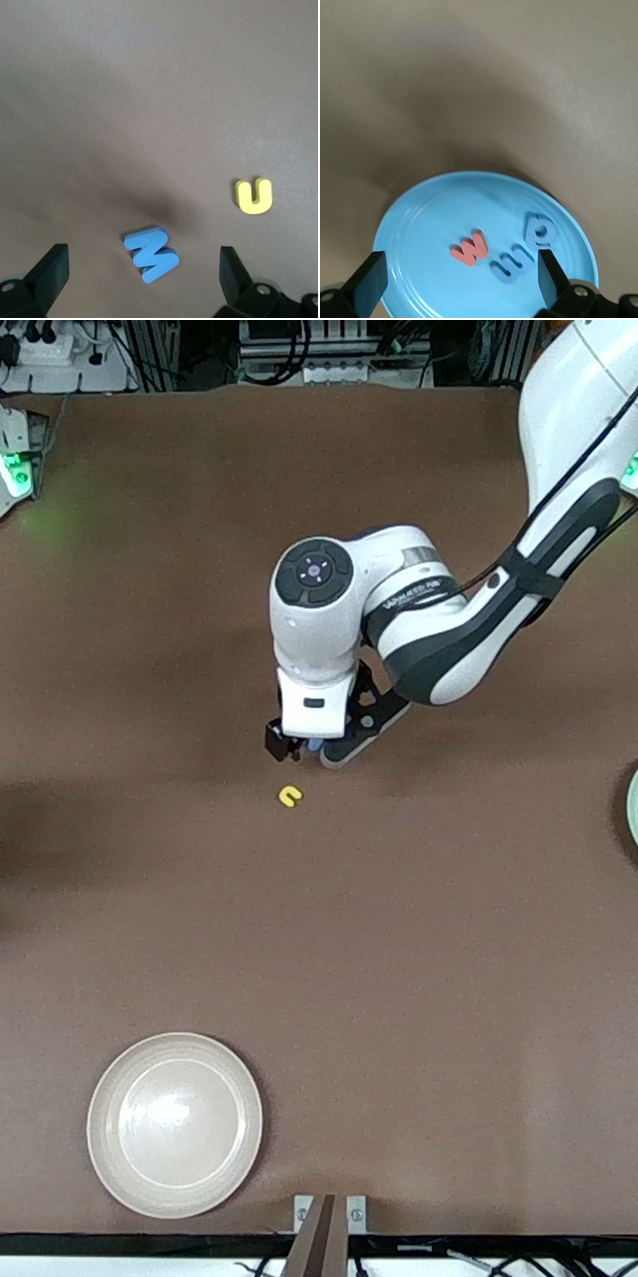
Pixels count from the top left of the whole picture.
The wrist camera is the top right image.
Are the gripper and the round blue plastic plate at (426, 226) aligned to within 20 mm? no
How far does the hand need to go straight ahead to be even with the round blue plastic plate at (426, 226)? 7.4 cm
